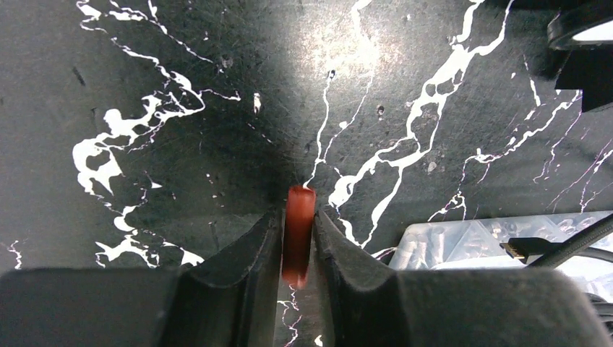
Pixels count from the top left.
Question: How far off is the point at (256,56) from whoever took this picture?
Answer: Depth: 11 cm.

Question: How far off is the point at (580,79) from whoever took this picture?
Answer: Depth: 12 cm.

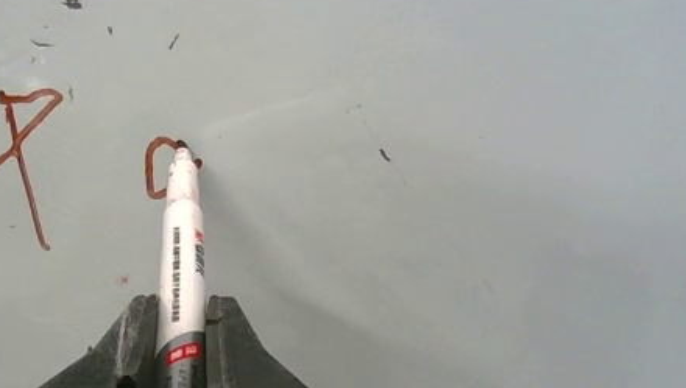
Question: How far off is the point at (474,259) from whoever took this picture?
Answer: Depth: 19 cm.

Question: How far off is the point at (572,267) from whoever took this picture?
Answer: Depth: 18 cm.

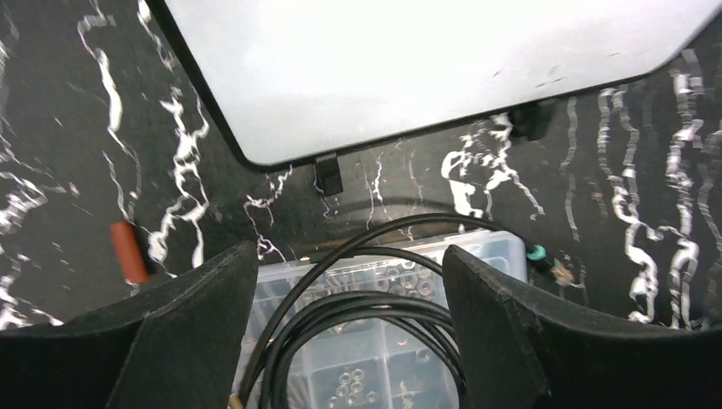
Question: How far off is the point at (97,90) from whoever took this picture?
Answer: Depth: 23 cm.

Question: How far off is the point at (404,337) from whoever took this picture?
Answer: Depth: 24 cm.

